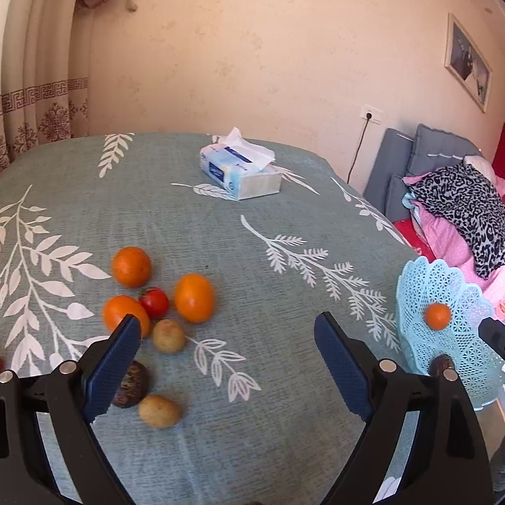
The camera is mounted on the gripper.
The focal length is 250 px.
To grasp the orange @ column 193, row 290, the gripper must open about 3.4 centimetres.
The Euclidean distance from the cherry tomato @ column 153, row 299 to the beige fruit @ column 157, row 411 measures 9.3 centimetres.
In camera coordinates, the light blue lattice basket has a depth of 25.4 centimetres.
